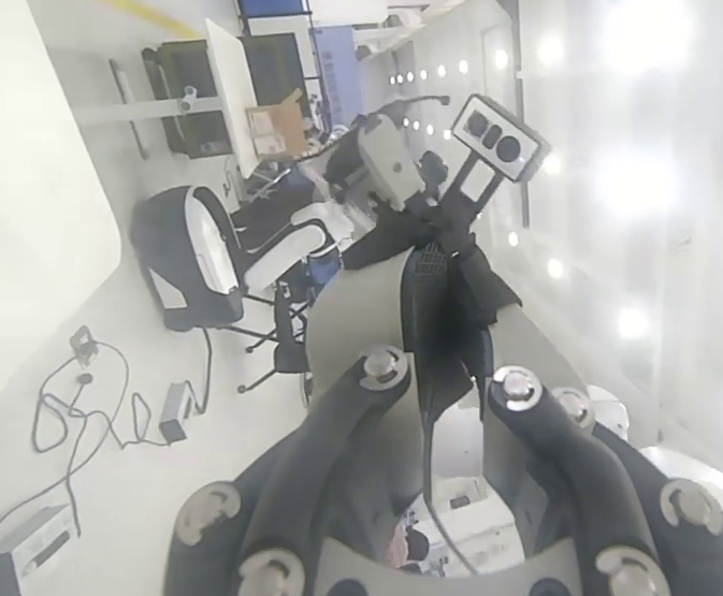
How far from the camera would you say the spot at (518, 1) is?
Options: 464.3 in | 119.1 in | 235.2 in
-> 235.2 in
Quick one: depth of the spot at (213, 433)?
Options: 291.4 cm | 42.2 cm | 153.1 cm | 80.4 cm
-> 291.4 cm
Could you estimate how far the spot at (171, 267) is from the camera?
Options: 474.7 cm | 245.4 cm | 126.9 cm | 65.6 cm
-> 245.4 cm
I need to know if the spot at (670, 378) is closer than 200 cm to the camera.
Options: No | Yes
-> No
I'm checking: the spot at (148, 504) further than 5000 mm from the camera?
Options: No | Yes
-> No
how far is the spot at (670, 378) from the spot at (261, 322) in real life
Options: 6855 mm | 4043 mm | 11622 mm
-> 4043 mm
